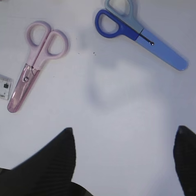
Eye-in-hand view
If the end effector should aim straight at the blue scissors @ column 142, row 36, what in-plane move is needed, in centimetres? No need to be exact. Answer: right by 3 cm and up by 3 cm
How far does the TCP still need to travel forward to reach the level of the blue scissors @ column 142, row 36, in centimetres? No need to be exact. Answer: 14 cm
